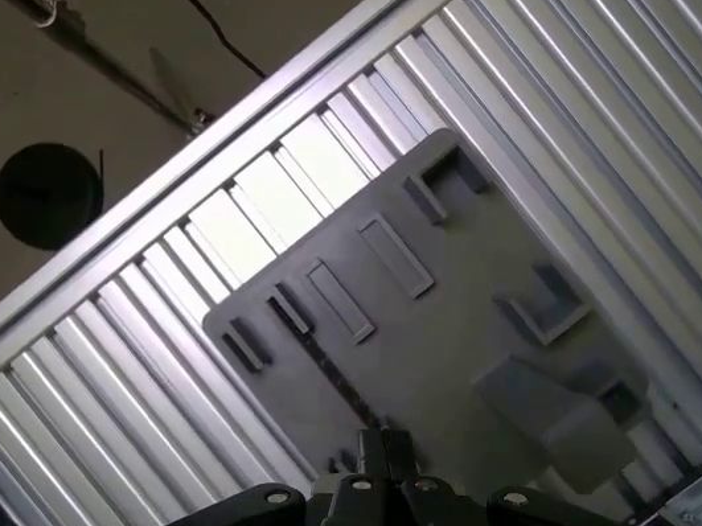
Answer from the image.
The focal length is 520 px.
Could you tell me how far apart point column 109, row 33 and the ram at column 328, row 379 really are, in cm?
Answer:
About 115.4 cm apart.
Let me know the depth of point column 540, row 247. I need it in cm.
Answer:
It's about 33.7 cm away.
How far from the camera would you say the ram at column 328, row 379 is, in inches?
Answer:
Close to 13.2 in.
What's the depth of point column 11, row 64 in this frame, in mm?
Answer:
Roughly 1183 mm from the viewpoint.
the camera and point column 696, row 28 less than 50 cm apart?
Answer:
Yep.
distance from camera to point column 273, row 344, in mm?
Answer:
About 336 mm.
